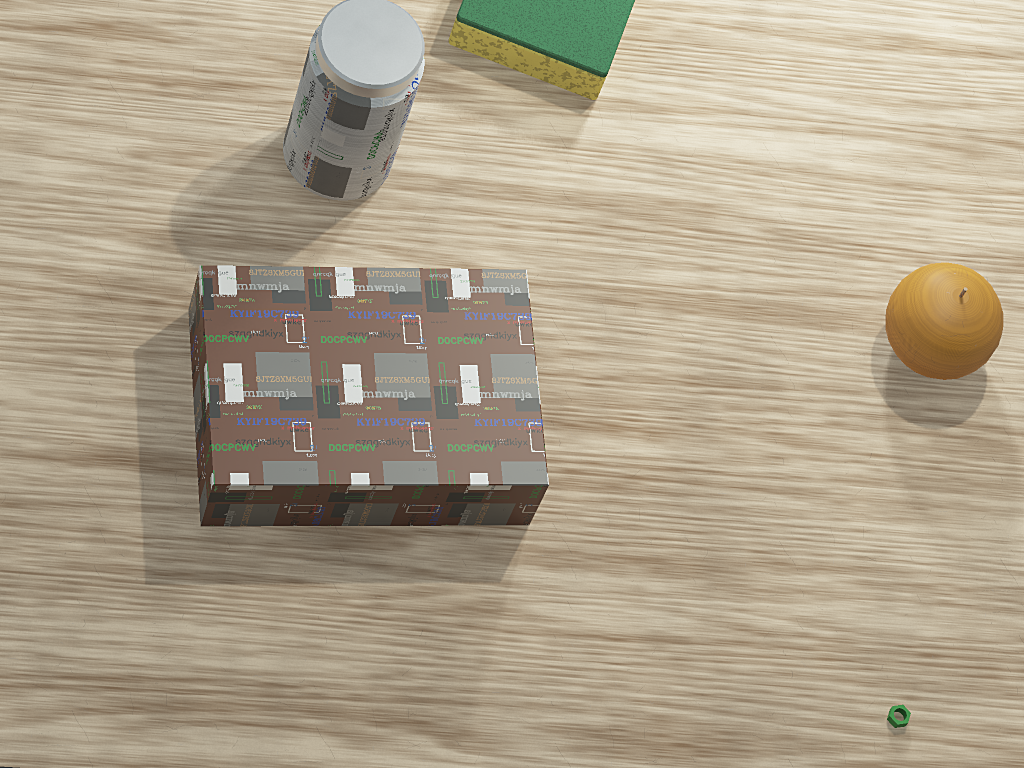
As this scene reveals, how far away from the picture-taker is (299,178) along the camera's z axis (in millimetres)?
2363

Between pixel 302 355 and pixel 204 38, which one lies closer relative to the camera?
pixel 302 355

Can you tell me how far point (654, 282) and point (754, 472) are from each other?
151 millimetres

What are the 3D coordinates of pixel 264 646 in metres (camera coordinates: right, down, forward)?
(-0.155, 0.165, 2.221)

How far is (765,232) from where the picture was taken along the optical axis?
2.430 m

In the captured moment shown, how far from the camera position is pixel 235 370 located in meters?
2.231

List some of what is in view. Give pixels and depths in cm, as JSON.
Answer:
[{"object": "jar", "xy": [354, 98], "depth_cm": 225.8}, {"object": "box", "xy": [365, 397], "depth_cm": 224.1}]

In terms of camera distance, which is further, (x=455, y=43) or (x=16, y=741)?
(x=455, y=43)

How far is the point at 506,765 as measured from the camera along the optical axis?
2218 millimetres

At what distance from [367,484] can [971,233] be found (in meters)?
0.509

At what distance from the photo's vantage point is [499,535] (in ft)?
7.506

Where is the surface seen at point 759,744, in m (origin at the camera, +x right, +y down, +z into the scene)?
(0.158, 0.230, 2.258)

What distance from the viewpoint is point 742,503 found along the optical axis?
2333 mm

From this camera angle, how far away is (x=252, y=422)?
2217 millimetres

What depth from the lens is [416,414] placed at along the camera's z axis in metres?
2.243

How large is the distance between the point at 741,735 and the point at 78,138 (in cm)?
59.2

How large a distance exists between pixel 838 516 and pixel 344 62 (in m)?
0.446

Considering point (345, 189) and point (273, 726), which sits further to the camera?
point (345, 189)
